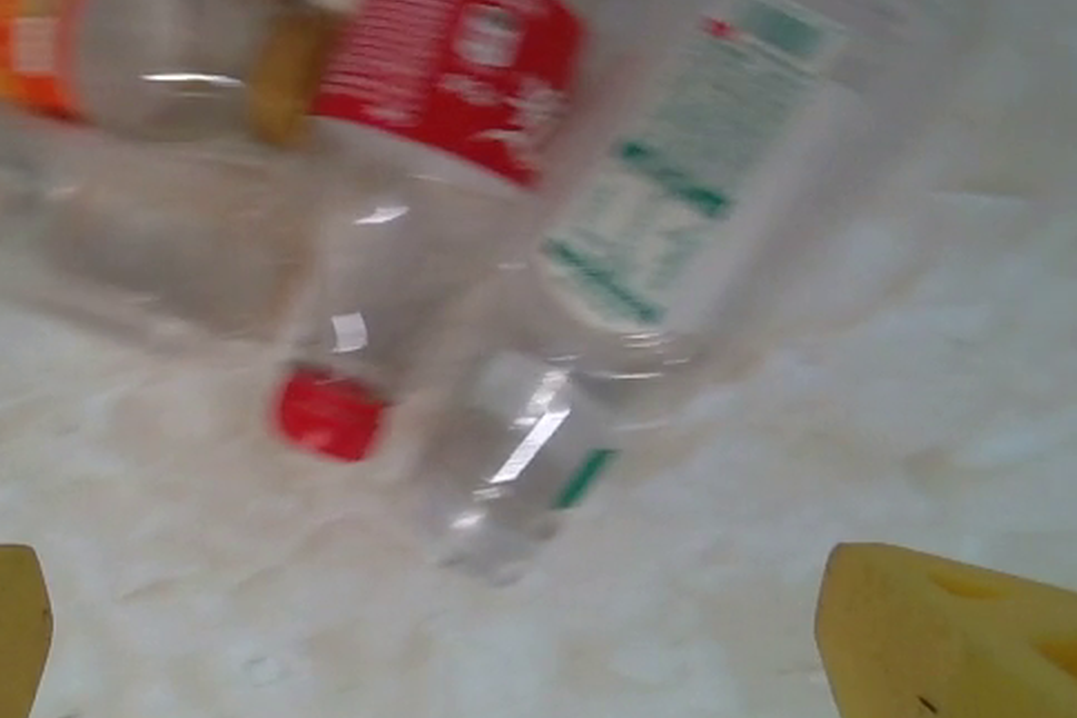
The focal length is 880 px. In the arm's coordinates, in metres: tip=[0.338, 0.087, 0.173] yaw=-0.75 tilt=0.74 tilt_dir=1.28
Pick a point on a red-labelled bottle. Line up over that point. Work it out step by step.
Red-labelled bottle: at (432, 67)
Spot straight below the gripper: (645, 496)
Error right in the picture ≈ -0.033 m
Error up in the picture ≈ 0.100 m
Picture right, in the arm's axes = (cos(yaw), sin(yaw)) = (cos(-0.75), sin(-0.75)) = (0.732, -0.682)
Picture up, in the arm's axes = (-sin(yaw), cos(yaw)) = (0.682, 0.732)
Move = error right × picture right + error up × picture up = -0.033 × (0.732, -0.682) + 0.100 × (0.682, 0.732) = (0.044, 0.096) m
Target = tip + move = (0.338, 0.087) + (0.044, 0.096) = (0.382, 0.183) m
Length of the move = √(0.044² + 0.096²) = 0.106 m
Lined up already (within 0.02 m)? 0.106 ≥ 0.02, so no
